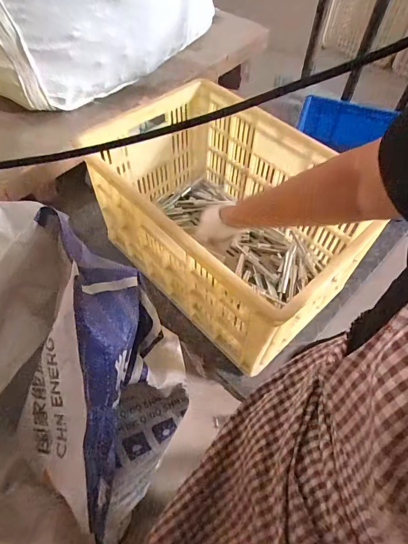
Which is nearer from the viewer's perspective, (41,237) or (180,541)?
(180,541)

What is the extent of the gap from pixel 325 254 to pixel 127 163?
44.8 cm

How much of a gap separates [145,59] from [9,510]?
1.253m

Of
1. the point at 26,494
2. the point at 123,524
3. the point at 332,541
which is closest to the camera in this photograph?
the point at 332,541

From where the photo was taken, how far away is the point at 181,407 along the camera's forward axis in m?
0.585

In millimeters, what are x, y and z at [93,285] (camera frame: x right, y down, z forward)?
(-138, 16, 434)

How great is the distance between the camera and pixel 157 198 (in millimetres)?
816

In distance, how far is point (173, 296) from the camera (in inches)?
27.34

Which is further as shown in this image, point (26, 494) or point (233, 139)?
point (233, 139)

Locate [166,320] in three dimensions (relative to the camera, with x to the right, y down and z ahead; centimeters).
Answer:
(-7.4, 9.6, 68.1)

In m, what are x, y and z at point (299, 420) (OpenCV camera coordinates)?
(0.084, 0.131, 0.307)

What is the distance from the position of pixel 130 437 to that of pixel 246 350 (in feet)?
0.789

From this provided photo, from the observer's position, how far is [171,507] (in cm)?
30.7

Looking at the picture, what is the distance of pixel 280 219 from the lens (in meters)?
0.508

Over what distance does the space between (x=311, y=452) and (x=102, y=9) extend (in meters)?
1.091

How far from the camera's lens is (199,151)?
0.868 metres

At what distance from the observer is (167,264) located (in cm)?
61.5

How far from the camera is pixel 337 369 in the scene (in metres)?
0.225

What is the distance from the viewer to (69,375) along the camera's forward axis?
375 mm

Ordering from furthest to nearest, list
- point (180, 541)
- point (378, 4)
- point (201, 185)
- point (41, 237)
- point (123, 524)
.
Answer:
point (378, 4), point (201, 185), point (123, 524), point (41, 237), point (180, 541)

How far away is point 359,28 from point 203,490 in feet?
6.199

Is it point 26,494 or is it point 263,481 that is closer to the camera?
point 263,481

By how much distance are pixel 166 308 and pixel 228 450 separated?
0.383 m
